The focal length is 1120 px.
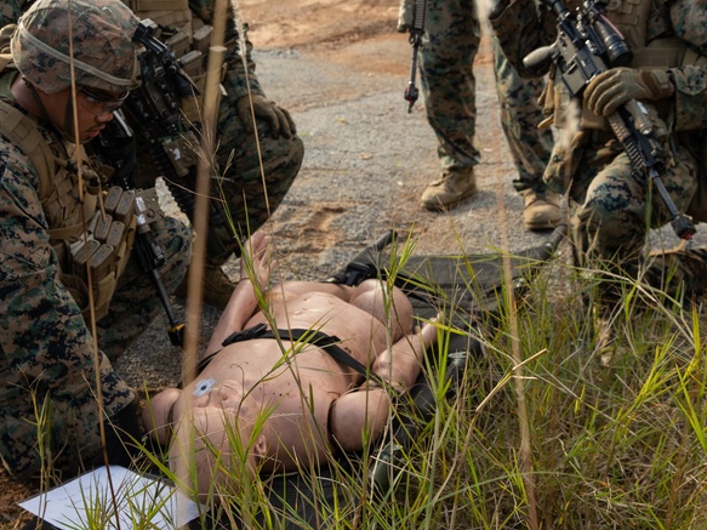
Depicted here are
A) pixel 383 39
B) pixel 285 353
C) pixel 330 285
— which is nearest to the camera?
pixel 285 353

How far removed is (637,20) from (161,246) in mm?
1742

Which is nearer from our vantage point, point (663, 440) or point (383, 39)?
point (663, 440)

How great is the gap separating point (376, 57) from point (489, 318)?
206 inches

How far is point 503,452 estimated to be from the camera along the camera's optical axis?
8.07ft

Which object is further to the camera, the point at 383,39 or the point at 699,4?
the point at 383,39

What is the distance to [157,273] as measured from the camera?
3.51m

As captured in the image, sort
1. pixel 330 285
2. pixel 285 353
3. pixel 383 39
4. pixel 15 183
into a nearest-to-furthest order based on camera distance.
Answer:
pixel 285 353
pixel 15 183
pixel 330 285
pixel 383 39

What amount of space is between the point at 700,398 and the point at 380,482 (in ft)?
2.49

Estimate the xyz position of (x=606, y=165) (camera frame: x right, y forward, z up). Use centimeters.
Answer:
(87, 382, 34)

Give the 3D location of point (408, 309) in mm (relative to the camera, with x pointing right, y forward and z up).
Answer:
(158, 3250, -129)

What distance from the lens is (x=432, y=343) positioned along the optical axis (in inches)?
122

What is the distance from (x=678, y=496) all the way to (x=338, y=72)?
544 cm

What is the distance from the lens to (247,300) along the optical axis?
3.37 m

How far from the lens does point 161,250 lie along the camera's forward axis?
11.8ft

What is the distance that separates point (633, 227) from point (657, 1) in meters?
0.75

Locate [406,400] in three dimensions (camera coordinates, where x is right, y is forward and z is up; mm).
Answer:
(126, 2674, -322)

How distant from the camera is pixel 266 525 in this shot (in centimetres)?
218

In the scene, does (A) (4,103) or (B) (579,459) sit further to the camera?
(A) (4,103)

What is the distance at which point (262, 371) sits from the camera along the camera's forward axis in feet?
9.50

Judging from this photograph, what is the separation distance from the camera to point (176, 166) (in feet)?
12.0

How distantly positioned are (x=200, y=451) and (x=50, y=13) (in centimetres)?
118

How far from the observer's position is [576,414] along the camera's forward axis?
2554mm
